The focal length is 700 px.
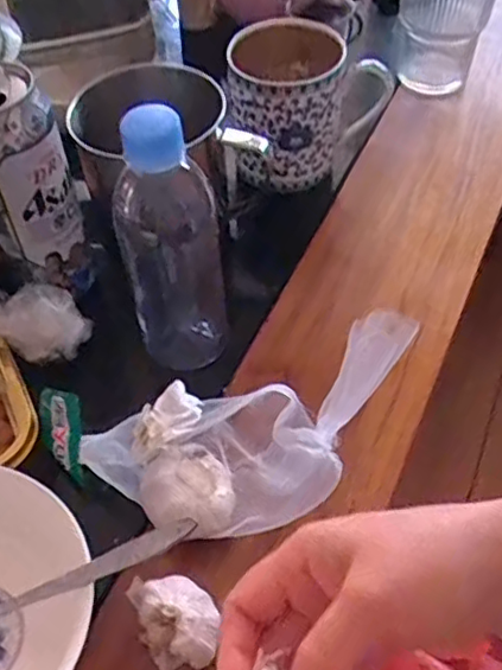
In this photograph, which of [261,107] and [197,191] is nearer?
[197,191]

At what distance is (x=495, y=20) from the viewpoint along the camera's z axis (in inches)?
28.96

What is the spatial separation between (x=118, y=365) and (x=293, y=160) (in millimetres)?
223

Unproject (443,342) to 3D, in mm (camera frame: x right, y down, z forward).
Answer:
(134, 6, 497)

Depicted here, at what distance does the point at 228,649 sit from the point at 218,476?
0.135 m

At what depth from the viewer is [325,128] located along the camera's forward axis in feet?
1.891

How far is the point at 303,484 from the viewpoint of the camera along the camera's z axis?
396mm

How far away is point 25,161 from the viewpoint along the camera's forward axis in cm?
43.7

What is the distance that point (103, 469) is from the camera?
1.366 ft

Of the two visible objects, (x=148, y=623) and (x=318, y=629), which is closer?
(x=318, y=629)

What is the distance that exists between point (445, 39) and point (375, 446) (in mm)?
409

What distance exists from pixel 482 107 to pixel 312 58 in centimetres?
19.0

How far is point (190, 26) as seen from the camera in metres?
0.808

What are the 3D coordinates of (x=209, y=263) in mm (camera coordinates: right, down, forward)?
(-27, -44, 448)

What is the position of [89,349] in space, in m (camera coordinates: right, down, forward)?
(-0.137, 0.013, 0.590)

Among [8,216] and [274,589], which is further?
[8,216]

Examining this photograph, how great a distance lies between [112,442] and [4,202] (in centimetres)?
17.0

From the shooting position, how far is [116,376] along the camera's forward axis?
1.966ft

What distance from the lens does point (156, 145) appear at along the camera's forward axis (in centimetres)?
37.8

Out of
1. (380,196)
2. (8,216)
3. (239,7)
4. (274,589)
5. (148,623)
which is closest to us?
(274,589)

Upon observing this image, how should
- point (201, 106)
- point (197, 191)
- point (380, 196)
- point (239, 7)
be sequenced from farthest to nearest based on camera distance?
point (239, 7), point (380, 196), point (201, 106), point (197, 191)

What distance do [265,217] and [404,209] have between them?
0.390ft

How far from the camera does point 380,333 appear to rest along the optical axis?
0.480 meters
